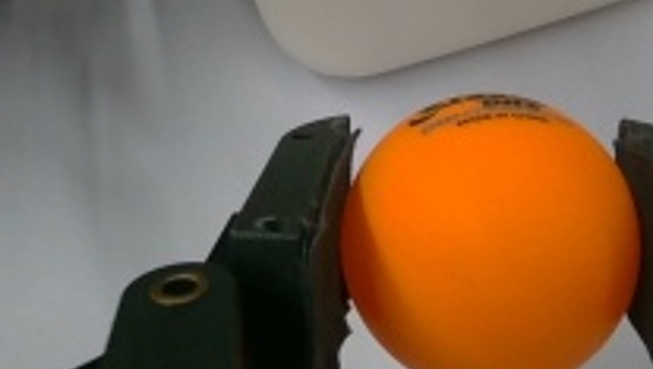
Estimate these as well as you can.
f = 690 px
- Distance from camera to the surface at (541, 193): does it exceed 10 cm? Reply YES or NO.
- NO
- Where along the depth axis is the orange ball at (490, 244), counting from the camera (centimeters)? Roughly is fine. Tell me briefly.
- Roughly 6 cm.
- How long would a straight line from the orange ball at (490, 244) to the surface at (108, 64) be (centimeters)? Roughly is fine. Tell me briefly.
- Straight line: 24 cm.
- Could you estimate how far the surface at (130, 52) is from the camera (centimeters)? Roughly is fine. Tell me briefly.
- Depth: 27 cm.
